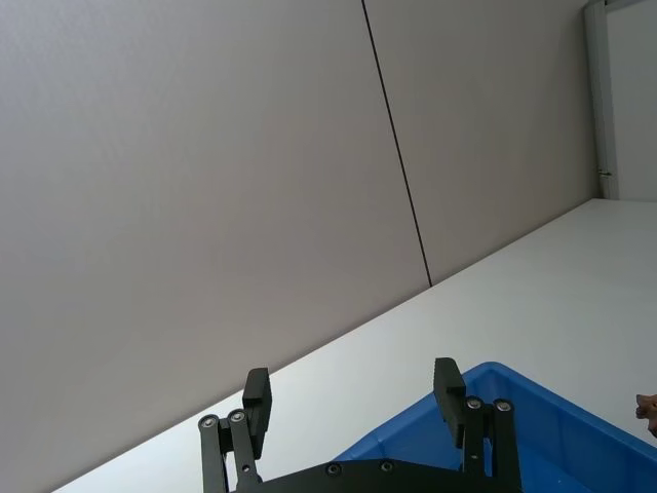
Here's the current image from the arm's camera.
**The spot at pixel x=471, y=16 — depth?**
605 mm

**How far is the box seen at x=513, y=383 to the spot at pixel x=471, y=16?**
539 mm

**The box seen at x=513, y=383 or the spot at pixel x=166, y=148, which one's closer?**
the box seen at x=513, y=383

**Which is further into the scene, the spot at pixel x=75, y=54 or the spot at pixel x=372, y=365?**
the spot at pixel x=372, y=365

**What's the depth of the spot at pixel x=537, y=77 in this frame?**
679 mm

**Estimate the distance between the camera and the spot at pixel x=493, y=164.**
673 mm

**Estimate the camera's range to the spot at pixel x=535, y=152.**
708 mm

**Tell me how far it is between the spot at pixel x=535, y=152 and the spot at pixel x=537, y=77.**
125 mm

